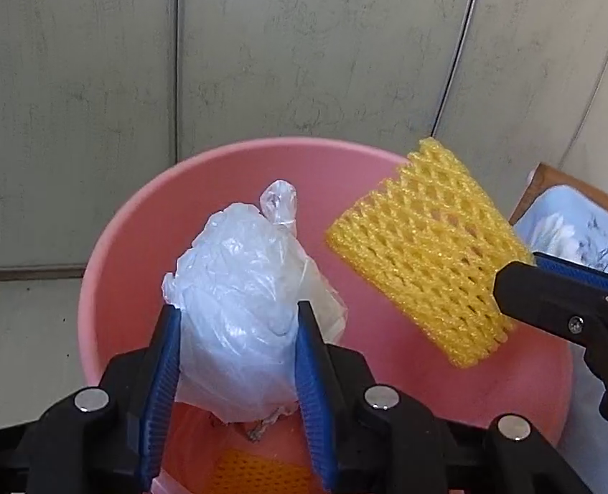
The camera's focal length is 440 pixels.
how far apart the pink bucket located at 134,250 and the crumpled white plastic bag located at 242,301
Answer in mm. 102 mm
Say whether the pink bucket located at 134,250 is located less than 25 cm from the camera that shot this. Yes
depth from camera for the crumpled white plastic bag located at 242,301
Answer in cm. 11.4 cm
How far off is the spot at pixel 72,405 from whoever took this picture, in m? 0.073 m
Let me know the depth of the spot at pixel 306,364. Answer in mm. 100 mm
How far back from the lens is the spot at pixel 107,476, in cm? 6.4 cm
